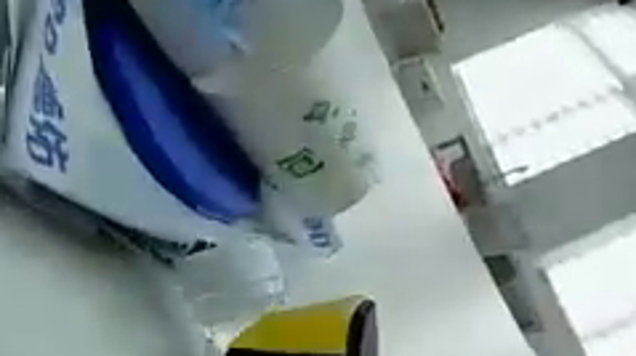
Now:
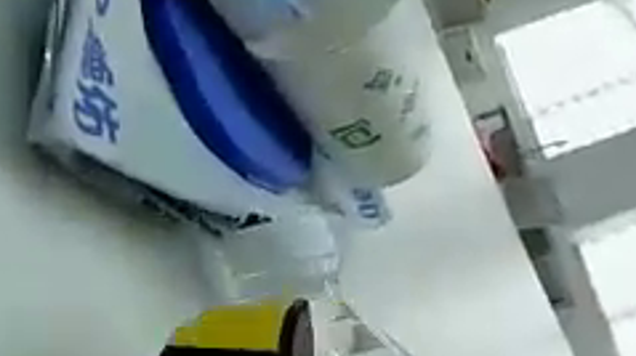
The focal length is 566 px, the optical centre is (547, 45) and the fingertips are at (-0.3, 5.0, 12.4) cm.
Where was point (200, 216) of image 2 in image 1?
[152, 245]
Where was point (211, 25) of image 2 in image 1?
[156, 62]
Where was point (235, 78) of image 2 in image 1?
[181, 113]
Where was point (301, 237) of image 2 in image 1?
[250, 262]
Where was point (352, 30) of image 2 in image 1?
[292, 64]
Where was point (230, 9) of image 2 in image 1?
[174, 46]
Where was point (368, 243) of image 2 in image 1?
[320, 269]
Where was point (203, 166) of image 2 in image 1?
[152, 196]
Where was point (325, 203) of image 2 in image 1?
[276, 232]
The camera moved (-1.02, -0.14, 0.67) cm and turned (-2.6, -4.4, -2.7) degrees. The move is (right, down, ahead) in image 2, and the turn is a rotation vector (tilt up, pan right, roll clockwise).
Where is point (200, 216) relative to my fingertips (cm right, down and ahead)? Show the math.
Match in image 1: (152, 245)
Lens distortion: too large to triangulate
Depth ~ 13.9 cm
Right of the camera ~ -10.3 cm
Down from the camera ~ 5.1 cm
From the fingertips = (right, down, depth) - fingertips = (-10.3, 5.1, 13.9) - (-0.3, 5.0, 12.4) = (-10.0, 0.1, 1.5) cm
Between the fingers? no
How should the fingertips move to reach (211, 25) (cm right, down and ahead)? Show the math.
Match in image 1: (156, 62)
Lens distortion: too large to triangulate
Depth ~ 17.0 cm
Right of the camera ~ -11.6 cm
Down from the camera ~ -0.7 cm
From the fingertips = (right, down, depth) - fingertips = (-11.6, -0.7, 17.0) - (-0.3, 5.0, 12.4) = (-11.3, -5.7, 4.6) cm
Between the fingers? no
